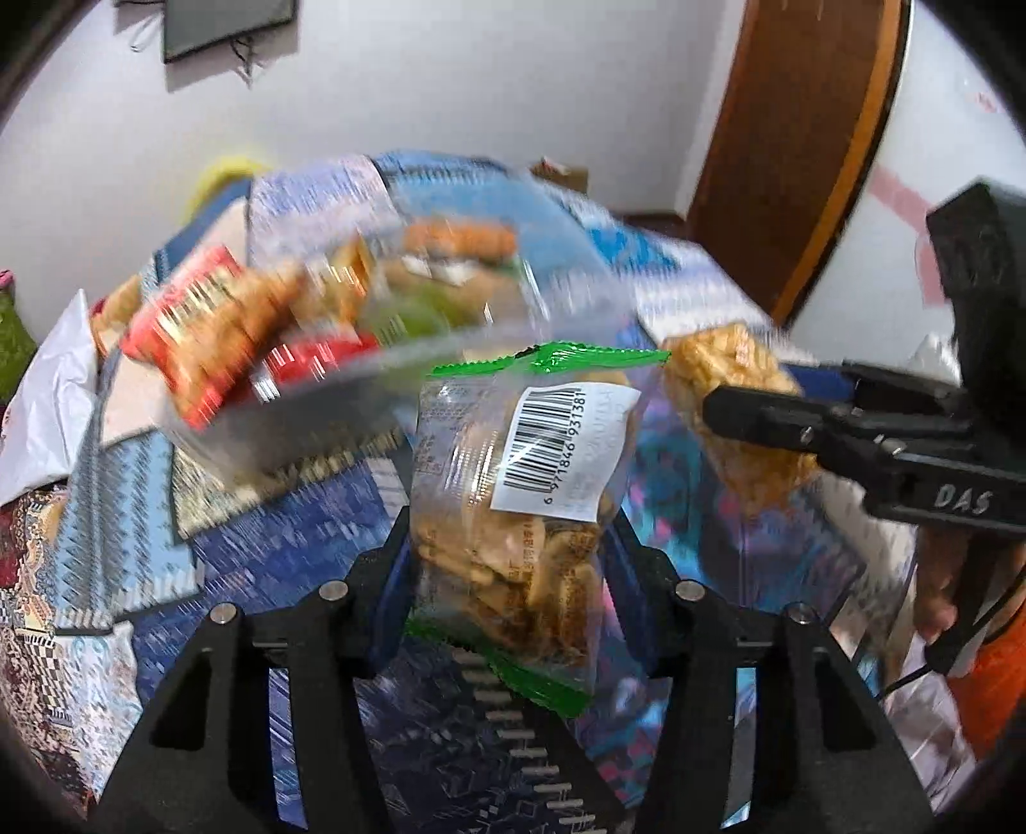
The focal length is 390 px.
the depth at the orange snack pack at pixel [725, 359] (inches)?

approximately 5.3 in

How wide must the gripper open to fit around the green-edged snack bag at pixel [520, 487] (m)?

approximately 0.048 m

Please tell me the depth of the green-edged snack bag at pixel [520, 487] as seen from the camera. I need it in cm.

approximately 8.6 cm

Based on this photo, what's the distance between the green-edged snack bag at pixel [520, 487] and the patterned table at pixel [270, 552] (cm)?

approximately 16.0 cm

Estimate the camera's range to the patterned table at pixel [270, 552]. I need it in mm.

approximately 166 mm

